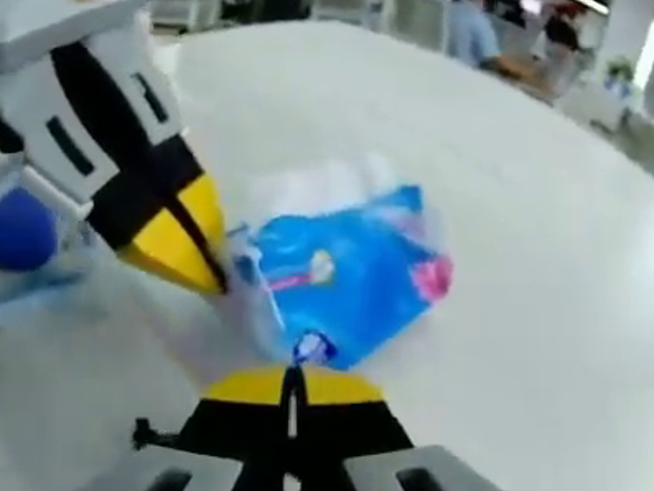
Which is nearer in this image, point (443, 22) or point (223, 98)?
point (223, 98)

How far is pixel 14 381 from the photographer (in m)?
0.132

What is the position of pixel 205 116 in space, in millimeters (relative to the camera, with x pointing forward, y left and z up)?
(378, 144, 153)

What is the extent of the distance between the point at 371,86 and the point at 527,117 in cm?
35.7

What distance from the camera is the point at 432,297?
0.191 m

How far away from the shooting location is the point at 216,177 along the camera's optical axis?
0.976 ft

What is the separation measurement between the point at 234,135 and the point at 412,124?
24.2cm

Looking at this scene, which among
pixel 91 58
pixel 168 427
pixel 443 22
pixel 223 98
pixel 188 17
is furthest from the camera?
pixel 188 17

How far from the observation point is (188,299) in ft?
0.680

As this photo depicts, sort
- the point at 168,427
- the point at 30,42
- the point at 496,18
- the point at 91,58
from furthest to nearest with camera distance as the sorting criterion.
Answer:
the point at 496,18 > the point at 168,427 > the point at 91,58 > the point at 30,42

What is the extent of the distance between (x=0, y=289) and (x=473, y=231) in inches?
15.36

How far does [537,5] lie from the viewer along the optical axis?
11.501 feet

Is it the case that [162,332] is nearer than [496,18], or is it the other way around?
[162,332]

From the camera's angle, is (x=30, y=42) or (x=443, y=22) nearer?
(x=30, y=42)

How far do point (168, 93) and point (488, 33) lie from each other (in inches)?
87.05

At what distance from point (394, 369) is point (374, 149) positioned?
0.841 feet

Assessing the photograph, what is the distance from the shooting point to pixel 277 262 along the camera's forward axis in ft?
0.462

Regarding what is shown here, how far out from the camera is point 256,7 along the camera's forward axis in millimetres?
2854

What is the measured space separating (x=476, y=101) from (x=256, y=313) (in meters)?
0.639

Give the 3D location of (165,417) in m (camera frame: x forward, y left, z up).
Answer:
(0.153, 0.081, -0.092)

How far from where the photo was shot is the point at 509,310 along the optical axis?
245 millimetres

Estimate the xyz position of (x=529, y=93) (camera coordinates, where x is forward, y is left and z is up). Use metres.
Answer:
(1.730, -1.271, 0.881)

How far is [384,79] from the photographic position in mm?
573
